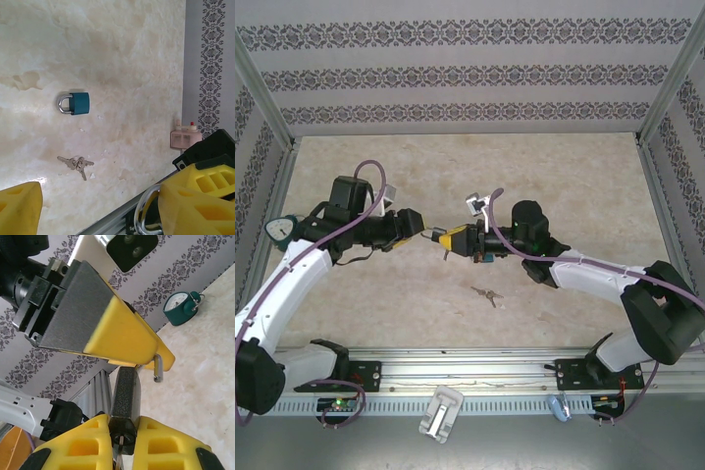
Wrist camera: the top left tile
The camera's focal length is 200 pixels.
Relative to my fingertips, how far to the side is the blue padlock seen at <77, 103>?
3.8 cm to the left
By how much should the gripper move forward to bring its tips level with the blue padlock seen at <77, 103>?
about 23.5 cm
